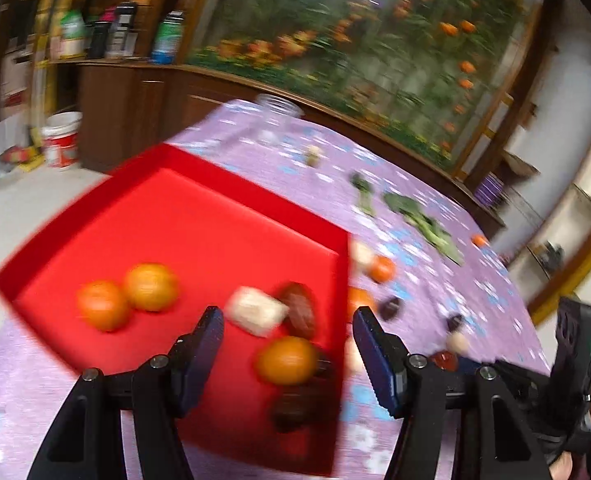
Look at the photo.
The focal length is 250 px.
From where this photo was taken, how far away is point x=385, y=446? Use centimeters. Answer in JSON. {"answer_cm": 13.8}
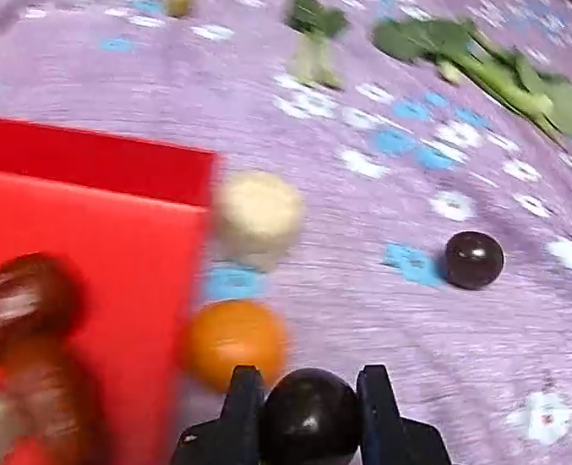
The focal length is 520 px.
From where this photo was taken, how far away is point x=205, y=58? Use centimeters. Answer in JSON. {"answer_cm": 33.6}
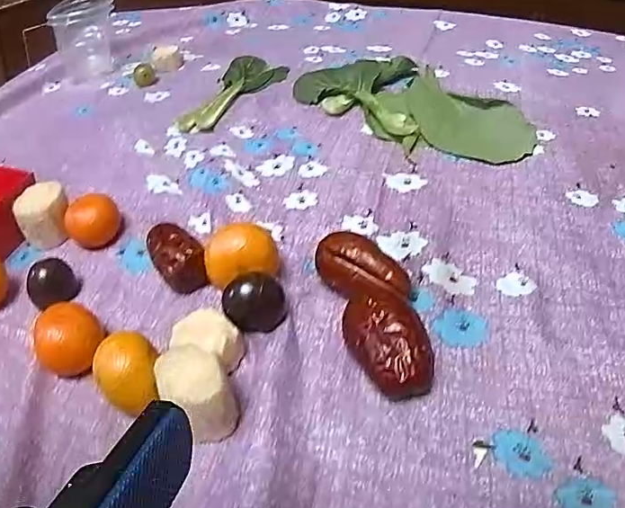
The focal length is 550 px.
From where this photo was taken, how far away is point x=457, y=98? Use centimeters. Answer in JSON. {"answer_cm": 44.2}
